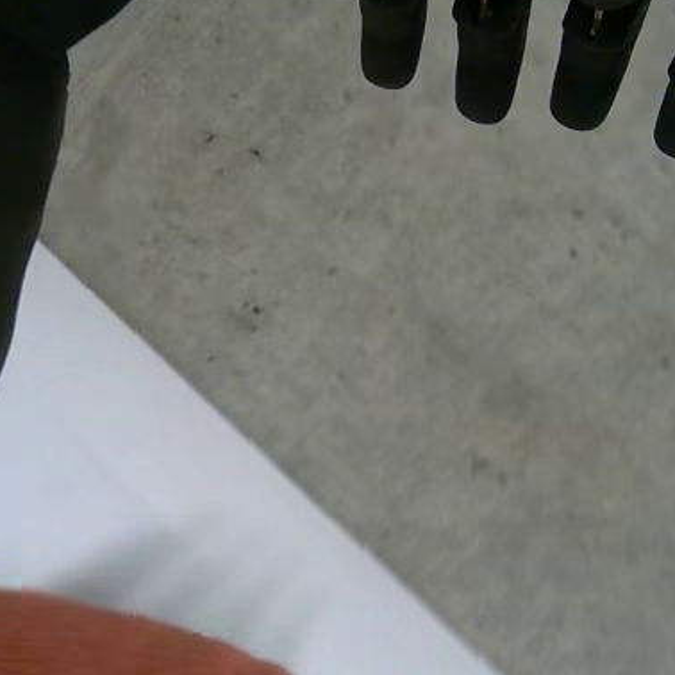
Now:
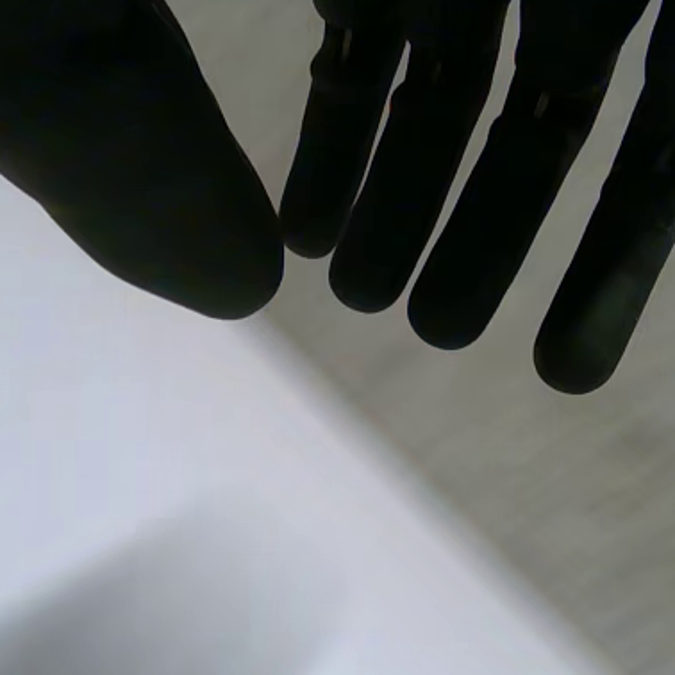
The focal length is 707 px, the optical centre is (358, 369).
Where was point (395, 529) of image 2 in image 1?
[257, 497]
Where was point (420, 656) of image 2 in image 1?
[278, 630]
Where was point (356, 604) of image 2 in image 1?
[198, 571]
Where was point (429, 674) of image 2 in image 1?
[288, 650]
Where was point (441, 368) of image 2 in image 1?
[309, 320]
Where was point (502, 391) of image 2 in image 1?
[376, 343]
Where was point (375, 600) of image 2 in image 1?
[224, 568]
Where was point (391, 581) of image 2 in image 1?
[248, 550]
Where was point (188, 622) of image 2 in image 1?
out of view
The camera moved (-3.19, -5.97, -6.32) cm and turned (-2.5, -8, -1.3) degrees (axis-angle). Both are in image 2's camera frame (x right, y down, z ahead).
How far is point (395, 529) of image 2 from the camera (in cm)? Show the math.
Match in image 1: (257, 497)
Lens distortion: small
Without the rotation = (257, 497) rotated by (2.5, 8, 1.3) degrees = (354, 463)
Disparity in y = 463 - 529 = -66 px
Pixels from centre = 463 - 369 = 94 px
Depth = (focal length * move down - pixels from centre * move ahead) / disparity = (707 * (-5.97) - 94 * (-6.32)) / (-66) = (-4220.79 - (-594.08)) / (-66) = -3626.71 / (-66) = 55.0 cm
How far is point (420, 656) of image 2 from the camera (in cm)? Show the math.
Match in image 1: (278, 630)
Lens distortion: small
Without the rotation = (278, 630) rotated by (2.5, 8, 1.3) degrees = (372, 593)
Disparity in y = 593 - 656 = -63 px
Pixels from centre = 593 - 369 = 224 px
Depth = (focal length * move down - pixels from centre * move ahead) / disparity = (707 * (-5.97) - 224 * (-6.32)) / (-63) = (-4220.79 - (-1415.68)) / (-63) = -2805.11 / (-63) = 44.5 cm
